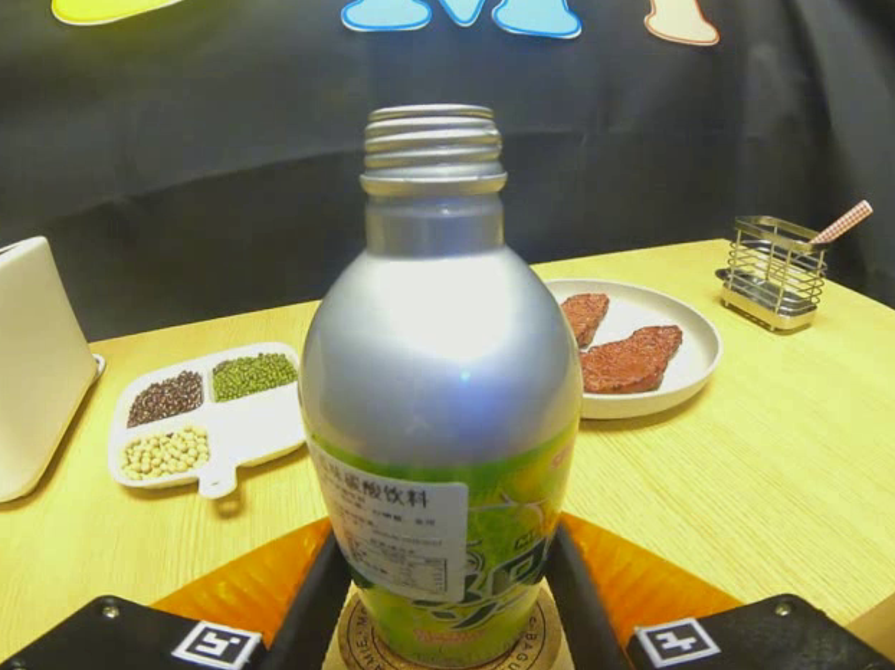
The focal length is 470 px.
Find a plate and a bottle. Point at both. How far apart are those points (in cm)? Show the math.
Plate: pixel (643, 306), depth: about 40.7 cm
Bottle: pixel (439, 352), depth: about 8.0 cm
Gap in the image plane: about 18.1 cm
Depth gap = 40.7 - 8.0 = 32.7 cm
Distance = sqrt(gap in the image plane^2 + depth gap^2) = sqrt(18.1^2 + 32.7^2) = 37.4 cm
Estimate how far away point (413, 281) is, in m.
0.085
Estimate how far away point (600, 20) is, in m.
0.507
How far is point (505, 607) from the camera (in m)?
0.112
